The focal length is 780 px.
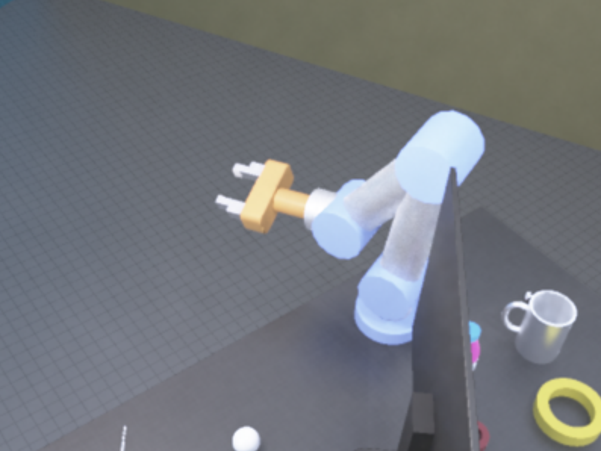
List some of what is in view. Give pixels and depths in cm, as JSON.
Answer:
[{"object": "mug", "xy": [538, 333], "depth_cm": 126.6}]

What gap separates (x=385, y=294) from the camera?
125.8cm

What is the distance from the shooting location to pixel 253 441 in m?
1.139

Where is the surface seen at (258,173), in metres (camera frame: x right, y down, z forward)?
(-0.074, -0.092, 1.384)

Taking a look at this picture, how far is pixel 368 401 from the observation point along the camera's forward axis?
123.9cm

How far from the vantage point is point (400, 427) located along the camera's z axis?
1.206 metres

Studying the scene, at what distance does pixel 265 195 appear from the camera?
4.388 ft

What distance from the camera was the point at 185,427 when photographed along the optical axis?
1190 mm

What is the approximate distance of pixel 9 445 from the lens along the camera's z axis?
84.68 inches

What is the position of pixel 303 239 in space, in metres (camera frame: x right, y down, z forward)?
(0.014, 0.053, 2.794)

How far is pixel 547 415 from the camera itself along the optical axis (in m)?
1.206
